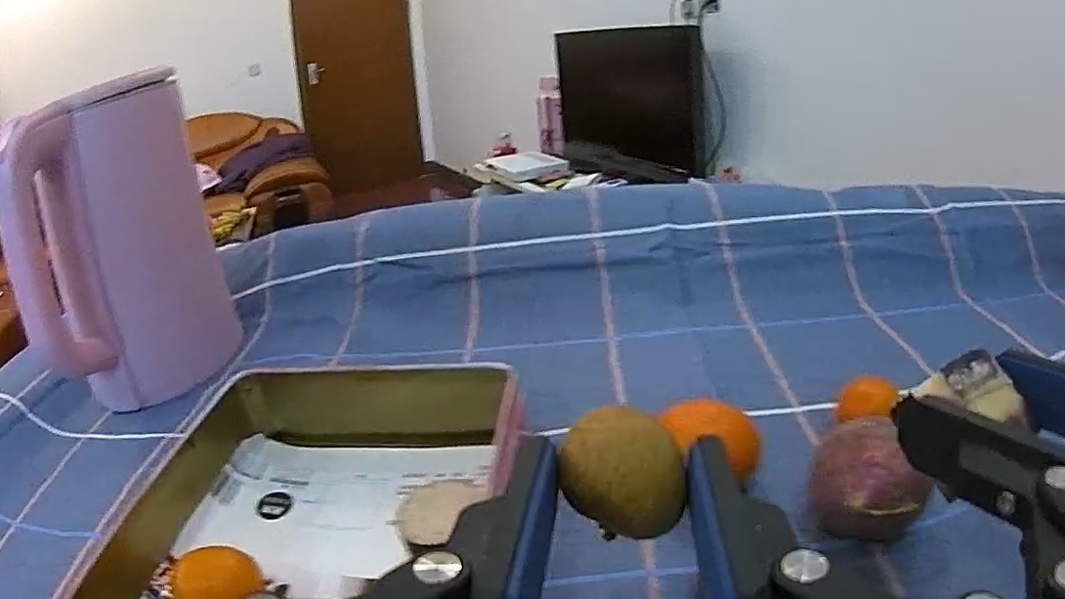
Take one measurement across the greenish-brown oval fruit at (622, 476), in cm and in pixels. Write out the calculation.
Real size ≈ 2.6 cm
Edges: (622, 406), (622, 535)
Size in pixels = 535 − 406 = 129 px
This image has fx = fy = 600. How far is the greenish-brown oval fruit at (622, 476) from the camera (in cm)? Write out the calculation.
Distance = focal length × real size / size in pixels = 600 × 2.6 / 129 = 12.1 cm
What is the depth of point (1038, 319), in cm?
35.6
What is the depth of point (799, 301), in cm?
39.4
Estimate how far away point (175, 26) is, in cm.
280.6
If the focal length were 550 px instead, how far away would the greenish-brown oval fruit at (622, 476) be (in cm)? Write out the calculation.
Distance = focal length × real size / size in pixels = 550 × 2.6 / 129 = 11.1 cm
